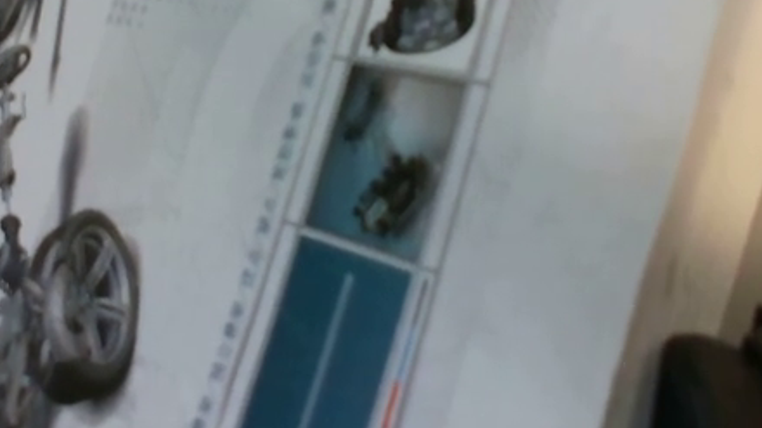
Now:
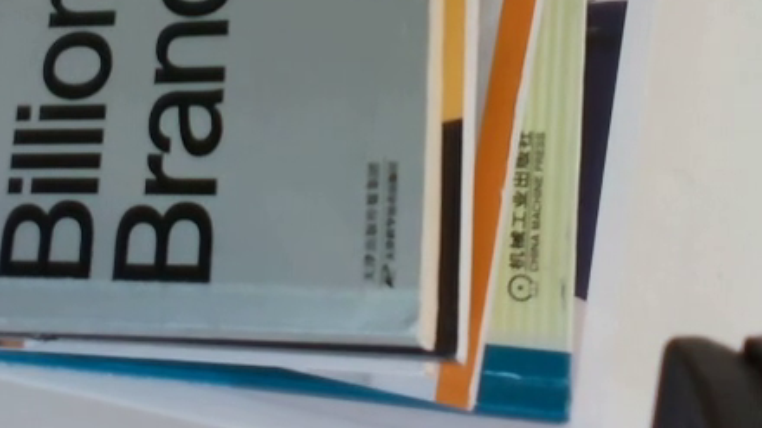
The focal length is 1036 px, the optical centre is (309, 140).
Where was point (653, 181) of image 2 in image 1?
out of view
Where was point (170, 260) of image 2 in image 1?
out of view
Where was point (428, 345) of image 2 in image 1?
out of view
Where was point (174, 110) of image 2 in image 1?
out of view
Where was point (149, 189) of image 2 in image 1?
out of view
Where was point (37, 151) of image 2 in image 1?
out of view
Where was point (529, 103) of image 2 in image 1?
out of view
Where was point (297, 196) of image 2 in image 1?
out of view
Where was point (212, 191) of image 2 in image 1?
out of view
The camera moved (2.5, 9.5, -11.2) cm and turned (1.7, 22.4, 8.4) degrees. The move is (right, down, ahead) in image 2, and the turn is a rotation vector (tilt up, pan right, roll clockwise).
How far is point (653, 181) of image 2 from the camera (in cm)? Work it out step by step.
In image 1: out of view, so can't triangulate
Depth: about 32.0 cm
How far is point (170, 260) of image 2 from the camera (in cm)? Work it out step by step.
In image 1: out of view, so can't triangulate
Depth: about 21.6 cm
